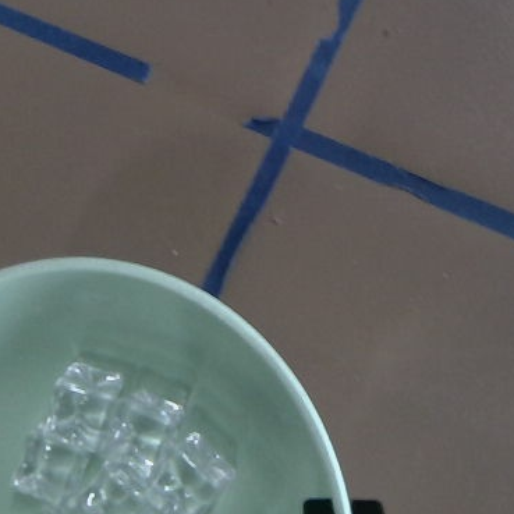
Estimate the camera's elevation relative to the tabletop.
It's 272 millimeters up.
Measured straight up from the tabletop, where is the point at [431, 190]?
Its height is 0 millimeters.
